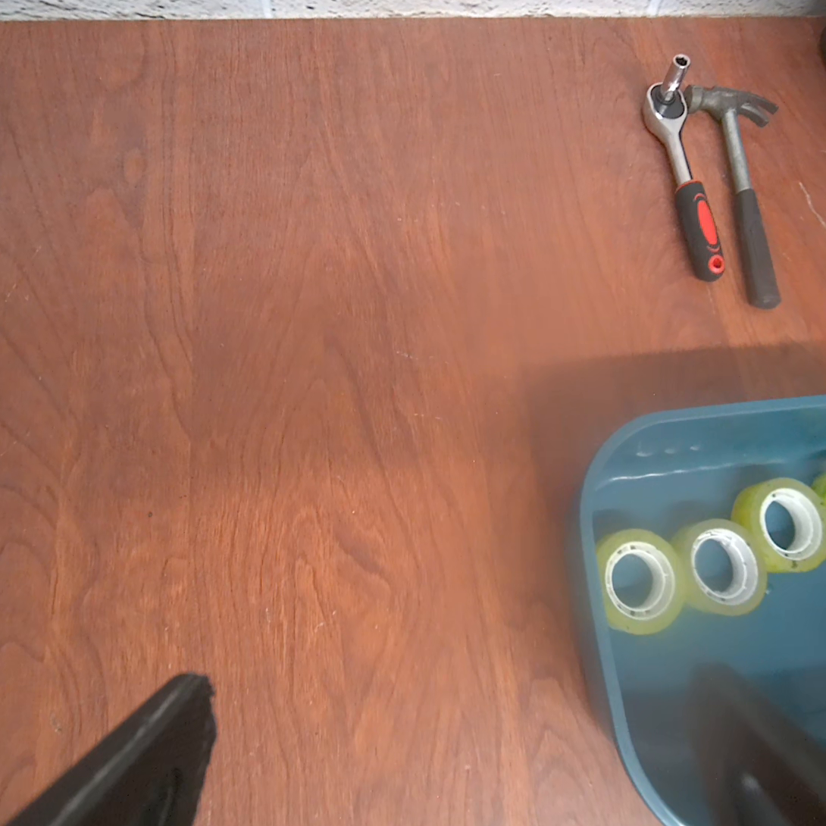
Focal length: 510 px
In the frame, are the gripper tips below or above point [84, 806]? Above.
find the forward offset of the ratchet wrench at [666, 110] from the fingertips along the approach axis 35.5 centimeters.
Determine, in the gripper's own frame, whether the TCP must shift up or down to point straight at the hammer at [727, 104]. Up.
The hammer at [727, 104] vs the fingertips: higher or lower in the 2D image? Higher.
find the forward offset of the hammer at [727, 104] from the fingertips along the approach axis 36.3 centimeters.
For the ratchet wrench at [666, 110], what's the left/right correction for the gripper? 15.2 centimeters right.
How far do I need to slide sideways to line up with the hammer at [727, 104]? 19.9 centimeters right.
